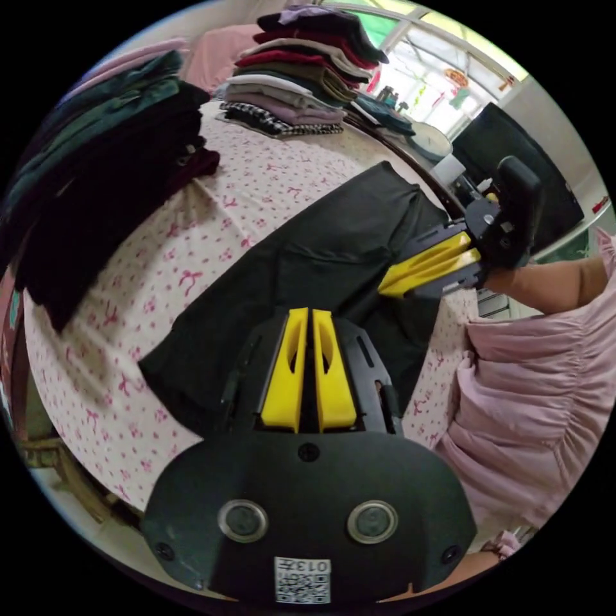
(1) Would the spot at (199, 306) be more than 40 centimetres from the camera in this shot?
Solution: nope
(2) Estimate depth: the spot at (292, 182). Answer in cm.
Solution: 31.8 centimetres
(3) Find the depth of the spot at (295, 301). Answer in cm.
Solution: 23.3 centimetres
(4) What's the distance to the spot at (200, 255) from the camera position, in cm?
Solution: 21.7 centimetres
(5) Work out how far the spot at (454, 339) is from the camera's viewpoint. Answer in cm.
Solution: 33.7 centimetres
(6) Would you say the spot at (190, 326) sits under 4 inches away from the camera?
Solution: nope
